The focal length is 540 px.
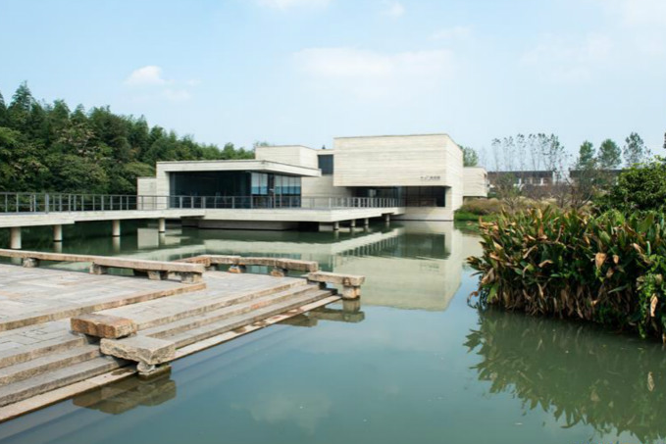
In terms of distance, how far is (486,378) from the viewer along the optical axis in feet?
20.2

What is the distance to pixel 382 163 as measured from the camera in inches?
1577

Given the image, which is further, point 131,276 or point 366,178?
point 366,178

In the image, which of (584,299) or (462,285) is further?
(462,285)

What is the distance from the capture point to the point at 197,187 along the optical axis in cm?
3325

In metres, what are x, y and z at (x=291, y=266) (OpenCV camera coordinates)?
(-0.85, 0.90, 11.01)

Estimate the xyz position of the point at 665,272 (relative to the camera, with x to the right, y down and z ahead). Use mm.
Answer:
(4372, 669, 7243)

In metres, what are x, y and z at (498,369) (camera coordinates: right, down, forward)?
(1.99, 1.77, 6.56)

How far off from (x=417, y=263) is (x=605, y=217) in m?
8.41

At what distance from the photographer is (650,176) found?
430 inches

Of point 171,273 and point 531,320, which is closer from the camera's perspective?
point 531,320

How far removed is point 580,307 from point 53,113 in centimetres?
4300

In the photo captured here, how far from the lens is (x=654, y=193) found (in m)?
10.6

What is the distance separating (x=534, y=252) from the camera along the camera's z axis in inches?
358

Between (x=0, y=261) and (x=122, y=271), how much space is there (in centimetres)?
458

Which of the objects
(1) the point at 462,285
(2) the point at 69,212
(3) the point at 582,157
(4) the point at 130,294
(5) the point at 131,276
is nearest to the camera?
(4) the point at 130,294

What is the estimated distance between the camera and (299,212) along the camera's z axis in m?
28.0

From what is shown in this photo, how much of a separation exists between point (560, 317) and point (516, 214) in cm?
250

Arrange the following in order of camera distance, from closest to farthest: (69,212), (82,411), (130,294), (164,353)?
(82,411), (164,353), (130,294), (69,212)

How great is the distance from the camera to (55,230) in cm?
2215

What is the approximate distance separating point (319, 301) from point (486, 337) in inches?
123

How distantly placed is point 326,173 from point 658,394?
4226 centimetres

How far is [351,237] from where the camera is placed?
27260 mm
